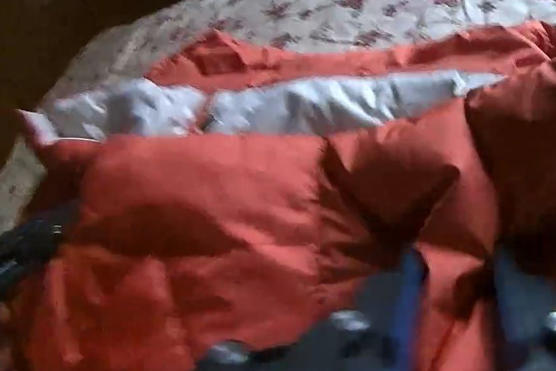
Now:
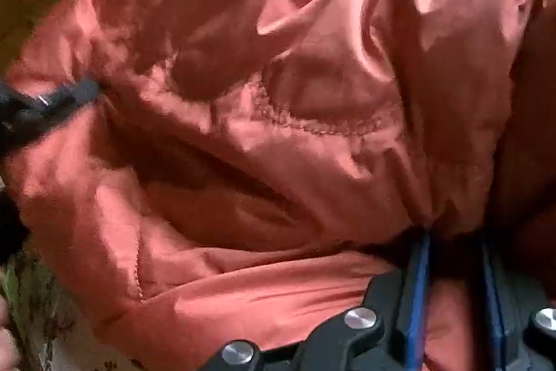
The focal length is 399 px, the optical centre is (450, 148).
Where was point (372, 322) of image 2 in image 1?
on the gripper
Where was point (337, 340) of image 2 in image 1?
on the gripper
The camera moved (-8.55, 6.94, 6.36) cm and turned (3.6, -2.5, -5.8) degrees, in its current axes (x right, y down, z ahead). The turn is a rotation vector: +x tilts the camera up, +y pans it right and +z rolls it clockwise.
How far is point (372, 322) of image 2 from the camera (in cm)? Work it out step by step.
In image 1: it moves with the camera, so can't triangulate
Depth by eye ≈ 7.4 cm
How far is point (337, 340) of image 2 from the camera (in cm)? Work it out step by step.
In image 1: it moves with the camera, so can't triangulate
Depth by eye ≈ 6.9 cm
